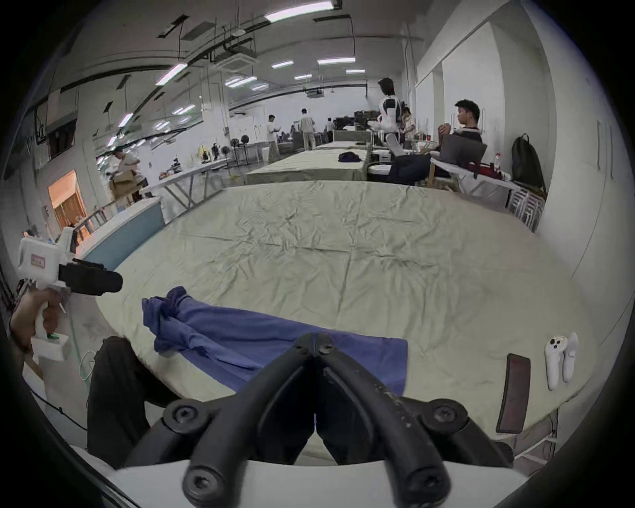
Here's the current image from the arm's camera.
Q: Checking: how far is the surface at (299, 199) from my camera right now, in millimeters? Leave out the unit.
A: 870
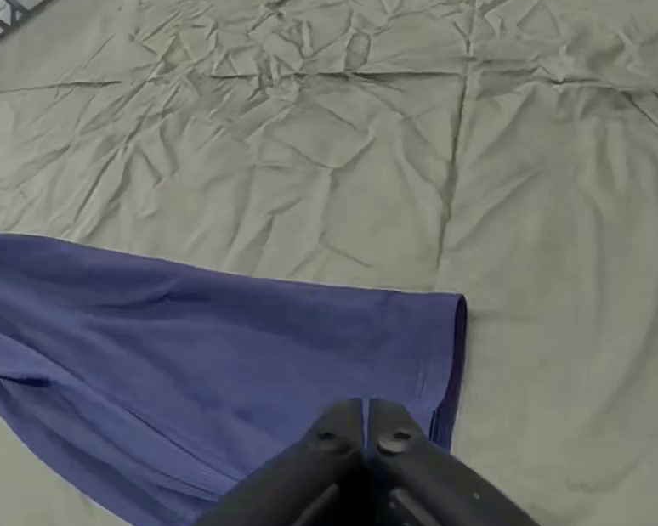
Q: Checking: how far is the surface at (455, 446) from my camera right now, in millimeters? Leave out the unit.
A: 223
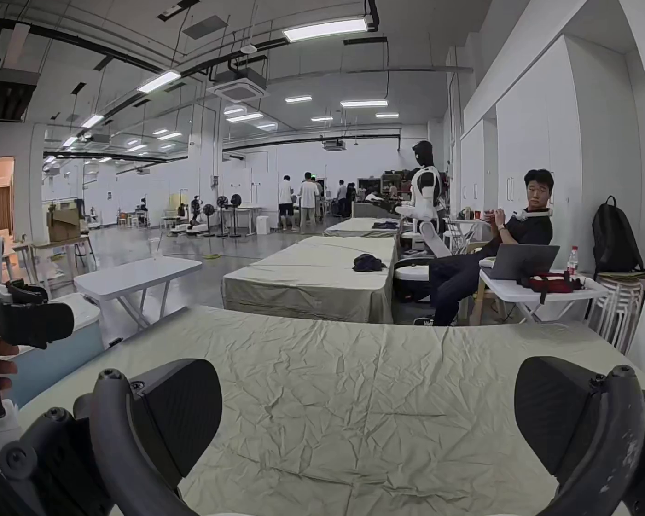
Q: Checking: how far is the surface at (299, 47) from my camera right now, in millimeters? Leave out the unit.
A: 5309
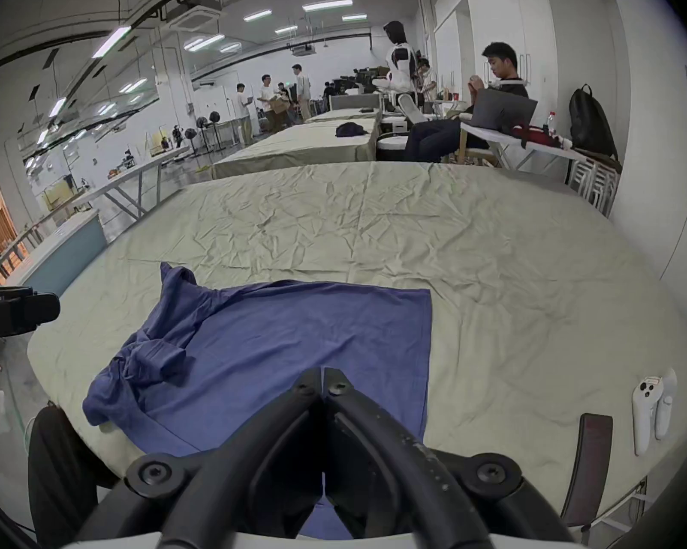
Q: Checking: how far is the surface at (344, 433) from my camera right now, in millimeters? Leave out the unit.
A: 71
